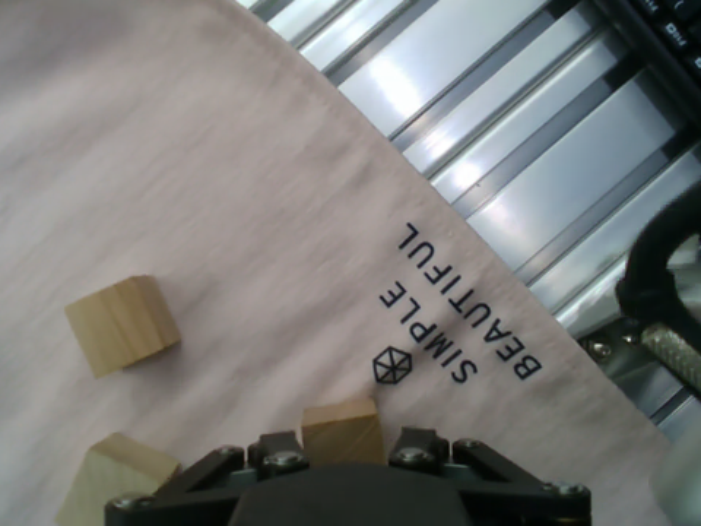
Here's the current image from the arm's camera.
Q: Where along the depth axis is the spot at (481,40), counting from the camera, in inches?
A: Estimated at 11.3 in.
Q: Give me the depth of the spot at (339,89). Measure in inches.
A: 11.2 in.
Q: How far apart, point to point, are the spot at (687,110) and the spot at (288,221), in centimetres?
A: 17.5 cm
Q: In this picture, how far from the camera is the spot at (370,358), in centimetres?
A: 27.8 cm.
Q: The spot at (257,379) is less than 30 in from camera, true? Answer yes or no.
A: Yes
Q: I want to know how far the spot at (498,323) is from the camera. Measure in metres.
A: It's about 0.276 m away.
